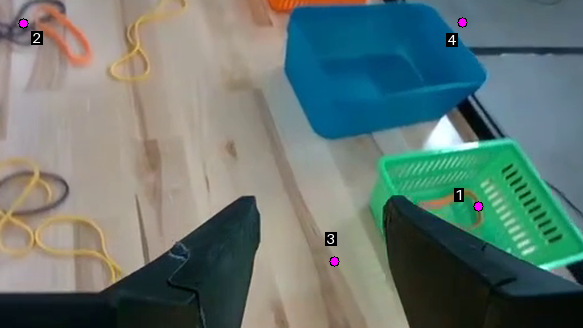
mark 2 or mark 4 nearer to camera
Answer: mark 2
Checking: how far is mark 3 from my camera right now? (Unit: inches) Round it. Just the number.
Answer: 12
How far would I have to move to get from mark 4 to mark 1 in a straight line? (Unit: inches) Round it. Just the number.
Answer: 89
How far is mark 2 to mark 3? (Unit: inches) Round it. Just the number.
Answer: 14
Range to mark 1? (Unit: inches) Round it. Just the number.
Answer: 14
